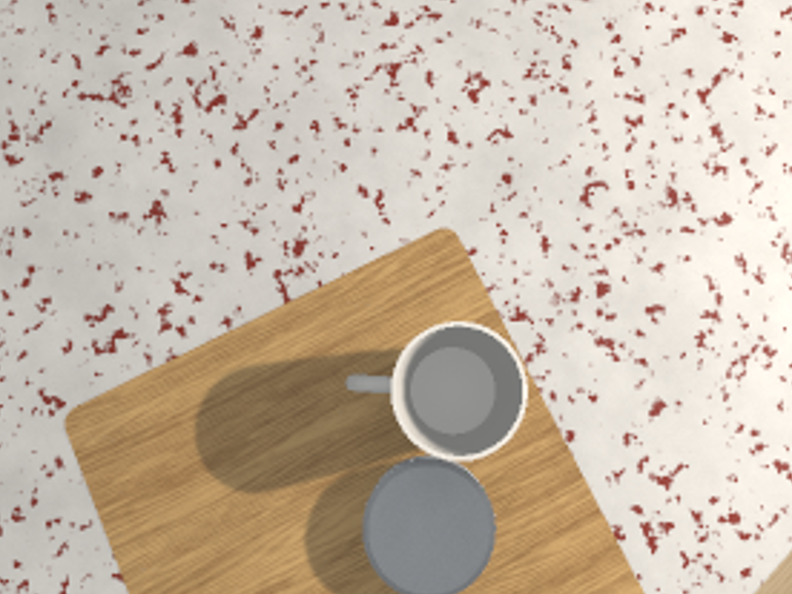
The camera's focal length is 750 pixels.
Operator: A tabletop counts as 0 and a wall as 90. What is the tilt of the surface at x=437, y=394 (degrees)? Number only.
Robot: 0
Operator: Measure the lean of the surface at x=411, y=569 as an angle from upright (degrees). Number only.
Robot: 90
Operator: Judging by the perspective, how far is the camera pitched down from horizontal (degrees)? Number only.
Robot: 83
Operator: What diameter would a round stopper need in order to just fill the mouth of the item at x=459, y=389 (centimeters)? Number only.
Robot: 7.2
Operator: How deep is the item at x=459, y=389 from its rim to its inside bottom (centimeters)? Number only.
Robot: 9.9
